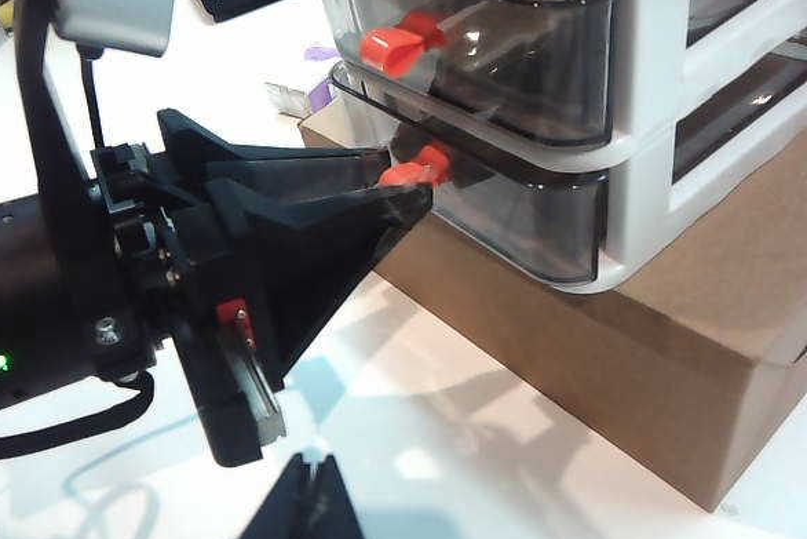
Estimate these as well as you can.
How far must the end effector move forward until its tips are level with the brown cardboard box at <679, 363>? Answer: ~0.086 m
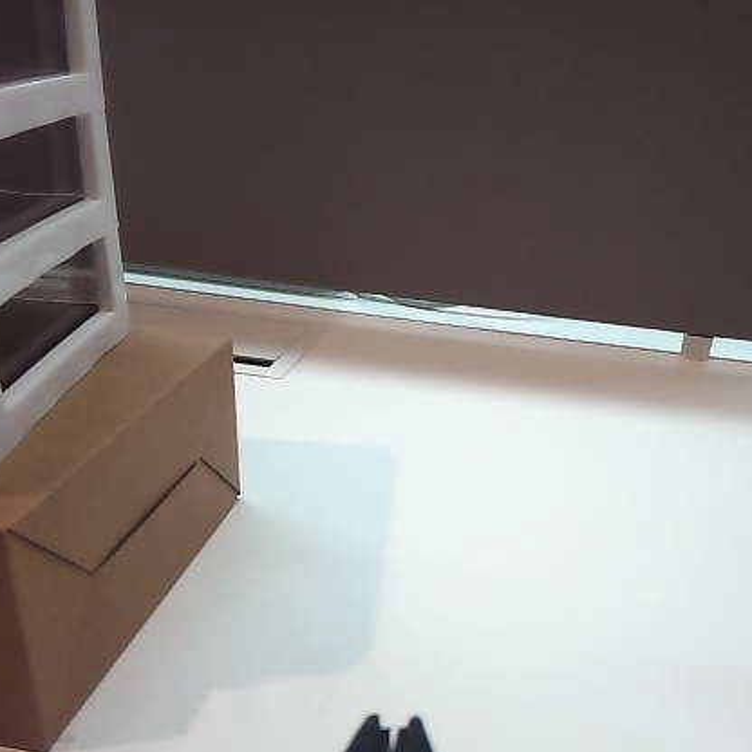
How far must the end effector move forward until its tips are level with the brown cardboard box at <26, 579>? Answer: ~0.129 m
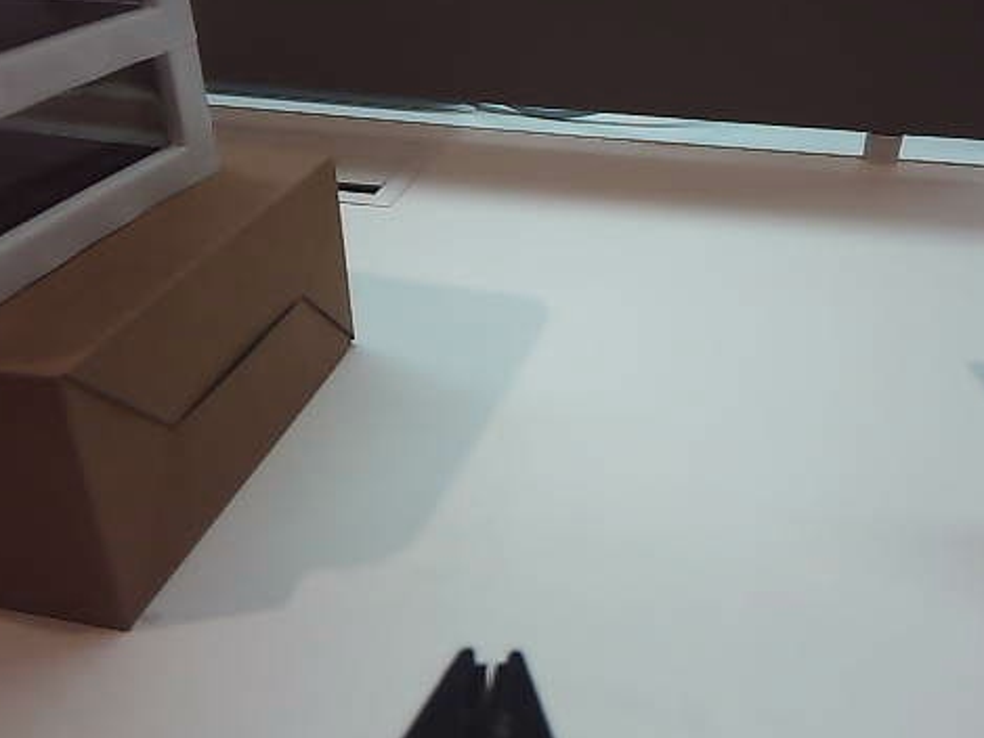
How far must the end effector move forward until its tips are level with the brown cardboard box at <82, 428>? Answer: ~0.137 m
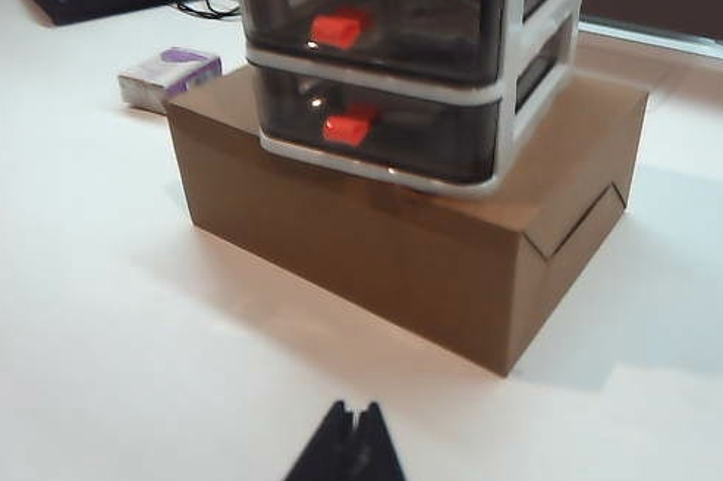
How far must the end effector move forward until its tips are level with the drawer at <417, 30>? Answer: ~0.200 m
